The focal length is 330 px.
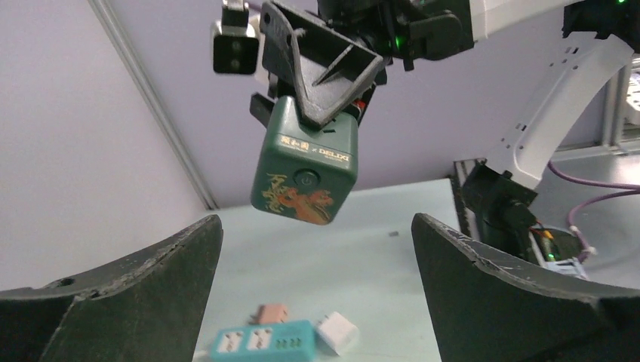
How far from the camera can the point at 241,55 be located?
0.300 meters

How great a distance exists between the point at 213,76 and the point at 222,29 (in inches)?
22.45

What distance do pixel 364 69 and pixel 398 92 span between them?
53.3cm

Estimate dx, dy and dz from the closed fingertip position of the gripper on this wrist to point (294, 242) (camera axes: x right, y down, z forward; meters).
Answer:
(-0.058, 0.115, 0.561)

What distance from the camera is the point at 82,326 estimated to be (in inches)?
2.44

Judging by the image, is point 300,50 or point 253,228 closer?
point 300,50

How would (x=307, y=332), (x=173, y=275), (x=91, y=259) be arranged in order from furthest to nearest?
(x=91, y=259) > (x=307, y=332) > (x=173, y=275)

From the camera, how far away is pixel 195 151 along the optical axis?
3.090 ft

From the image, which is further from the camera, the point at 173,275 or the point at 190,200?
the point at 190,200

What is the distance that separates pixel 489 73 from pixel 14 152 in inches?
36.04

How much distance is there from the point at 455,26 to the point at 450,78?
0.423 m

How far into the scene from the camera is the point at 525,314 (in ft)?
0.218

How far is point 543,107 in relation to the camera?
405mm

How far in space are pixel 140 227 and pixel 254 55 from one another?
65.4 centimetres

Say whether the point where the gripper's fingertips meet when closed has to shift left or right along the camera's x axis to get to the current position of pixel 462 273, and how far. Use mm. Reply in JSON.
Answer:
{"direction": "right", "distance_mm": 44}

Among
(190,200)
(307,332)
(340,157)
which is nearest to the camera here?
(340,157)

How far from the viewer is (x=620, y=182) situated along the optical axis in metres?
0.577

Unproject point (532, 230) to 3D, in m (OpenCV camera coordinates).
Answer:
(0.347, 0.080, 0.531)

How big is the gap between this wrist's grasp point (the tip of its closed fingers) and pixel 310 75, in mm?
113

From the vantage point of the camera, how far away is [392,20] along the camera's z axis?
31.0 cm

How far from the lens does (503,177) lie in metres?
0.425

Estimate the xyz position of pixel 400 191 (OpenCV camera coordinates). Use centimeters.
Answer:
(18.3, 2.4, 76.1)

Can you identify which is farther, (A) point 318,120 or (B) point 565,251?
(B) point 565,251

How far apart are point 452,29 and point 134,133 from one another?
2.541 feet

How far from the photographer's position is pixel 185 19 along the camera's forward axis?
0.751 m

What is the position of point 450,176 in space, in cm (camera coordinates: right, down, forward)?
(31.8, -1.2, 80.6)

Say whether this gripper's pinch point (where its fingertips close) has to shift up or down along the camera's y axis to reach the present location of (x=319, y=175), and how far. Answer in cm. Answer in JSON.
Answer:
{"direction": "up", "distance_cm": 2.1}
